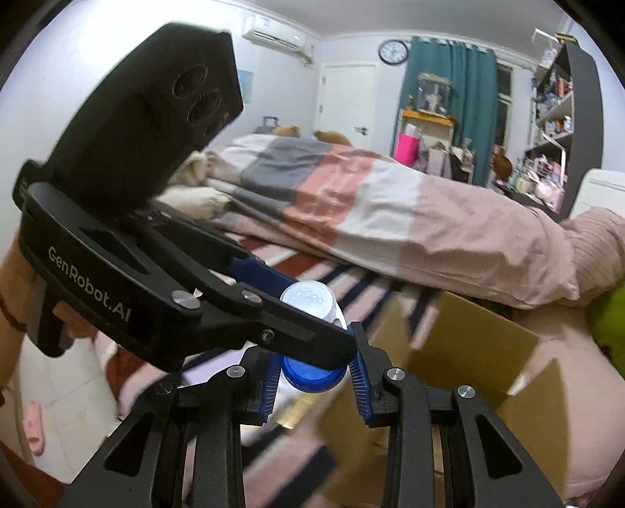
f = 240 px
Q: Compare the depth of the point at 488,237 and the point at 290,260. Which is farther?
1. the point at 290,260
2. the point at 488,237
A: 1. the point at 290,260
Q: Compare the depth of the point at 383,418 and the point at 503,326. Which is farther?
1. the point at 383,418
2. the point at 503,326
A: 2. the point at 503,326
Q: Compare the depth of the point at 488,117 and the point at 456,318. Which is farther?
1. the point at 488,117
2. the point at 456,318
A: 1. the point at 488,117
